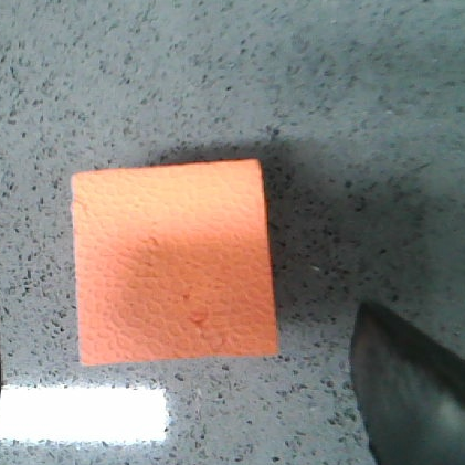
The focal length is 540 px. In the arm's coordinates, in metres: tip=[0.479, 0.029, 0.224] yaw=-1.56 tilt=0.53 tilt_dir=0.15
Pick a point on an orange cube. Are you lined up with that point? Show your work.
Orange cube: at (175, 262)
Going straight down, the gripper lands at: (201, 331)
Gap right in the picture ≈ -0.007 m
Gap up in the picture ≈ 0.020 m
Picture right, in the arm's axes = (cos(yaw), sin(yaw)) = (cos(-1.56), sin(-1.56)) = (0.011, -1.000)
Picture up, in the arm's axes = (-sin(yaw), cos(yaw)) = (1.000, 0.011)
Move = gap right × picture right + gap up × picture up = -0.007 × (0.011, -1.000) + 0.020 × (1.000, 0.011) = (0.020, 0.007) m
Target = tip + move = (0.479, 0.029) + (0.020, 0.007) = (0.499, 0.036) m
Distance to move = √(0.020² + 0.007²) = 0.021 m
Lined up (within 0.02 m)? 0.021 ≥ 0.02, so no
